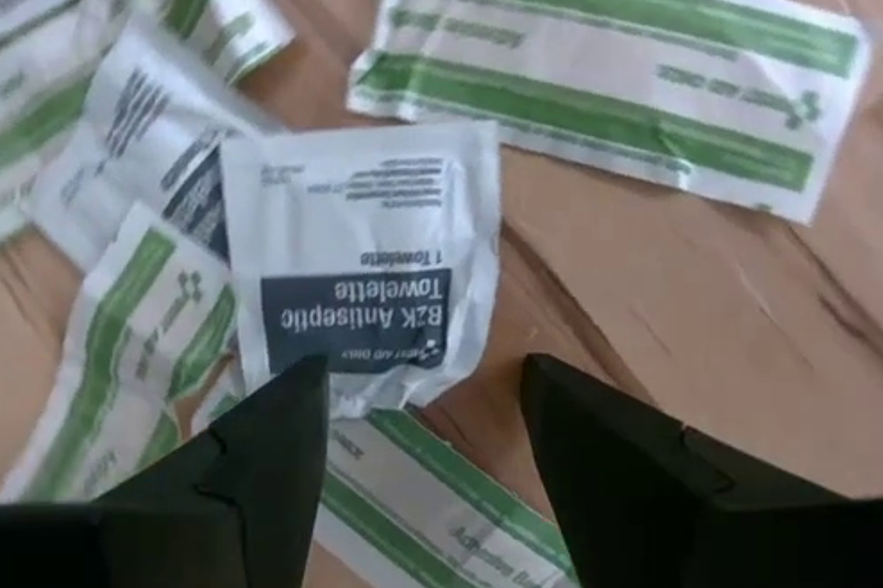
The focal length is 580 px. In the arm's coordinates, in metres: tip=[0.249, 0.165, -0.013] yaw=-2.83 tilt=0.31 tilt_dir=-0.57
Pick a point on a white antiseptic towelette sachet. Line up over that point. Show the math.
White antiseptic towelette sachet: at (361, 260)
Spot straight below the gripper: (436, 372)
Offset right in the image ≈ -0.013 m
Offset up in the image ≈ 0.022 m
Image right, in the arm's axes = (cos(yaw), sin(yaw)) = (cos(-2.83), sin(-2.83)) = (-0.952, -0.307)
Image up, in the arm's axes = (-sin(yaw), cos(yaw)) = (0.307, -0.952)
Move = offset right · image right + offset up · image up = -0.013 · (-0.952, -0.307) + 0.022 · (0.307, -0.952) = (0.019, -0.017) m
New position = tip + move = (0.249, 0.165) + (0.019, -0.017) = (0.268, 0.148) m
Distance to move = √(0.019² + (-0.017)²) = 0.025 m
Lined up to begin with (within 0.02 m)? 0.025 ≥ 0.02, so no
